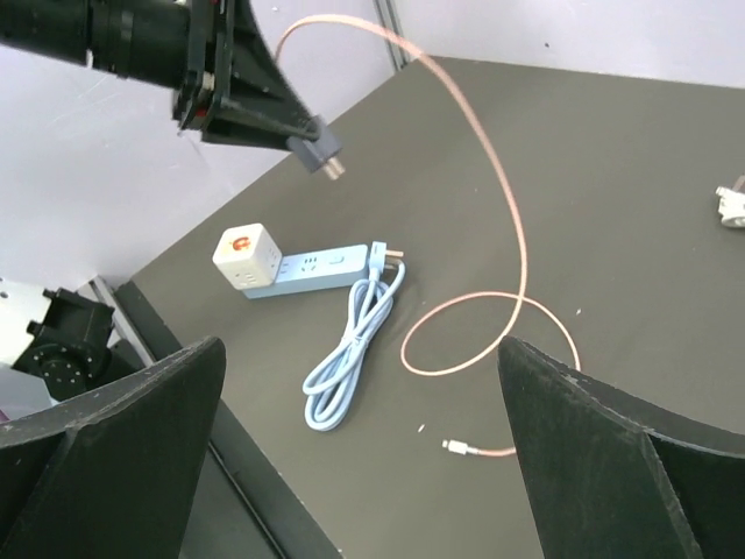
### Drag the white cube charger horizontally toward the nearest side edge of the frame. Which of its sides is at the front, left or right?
Left.

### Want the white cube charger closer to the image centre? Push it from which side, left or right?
Left.

